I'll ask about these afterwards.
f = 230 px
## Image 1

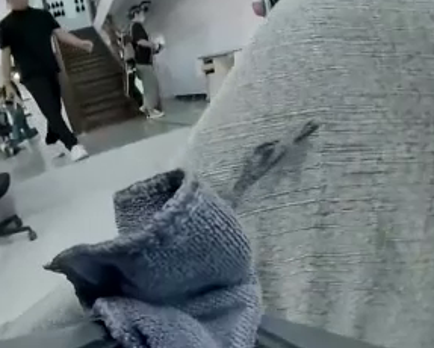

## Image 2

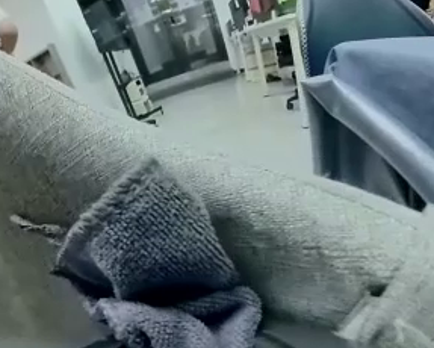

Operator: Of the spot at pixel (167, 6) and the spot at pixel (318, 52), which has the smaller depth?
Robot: spot at pixel (318, 52)
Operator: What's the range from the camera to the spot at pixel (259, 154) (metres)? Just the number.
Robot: 1.55
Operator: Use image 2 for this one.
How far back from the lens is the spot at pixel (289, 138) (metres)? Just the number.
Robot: 1.65
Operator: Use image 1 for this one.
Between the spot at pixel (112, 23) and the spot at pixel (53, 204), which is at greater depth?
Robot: spot at pixel (112, 23)
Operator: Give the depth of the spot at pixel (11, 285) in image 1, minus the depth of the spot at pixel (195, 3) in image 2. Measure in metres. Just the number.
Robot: -3.25
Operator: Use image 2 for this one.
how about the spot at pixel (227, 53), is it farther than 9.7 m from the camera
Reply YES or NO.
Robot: NO
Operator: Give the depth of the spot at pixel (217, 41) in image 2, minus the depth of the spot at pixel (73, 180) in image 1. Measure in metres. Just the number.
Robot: 2.74
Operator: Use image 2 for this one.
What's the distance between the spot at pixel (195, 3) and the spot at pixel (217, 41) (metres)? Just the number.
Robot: 0.89
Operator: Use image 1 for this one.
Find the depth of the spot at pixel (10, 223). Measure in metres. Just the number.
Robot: 1.37
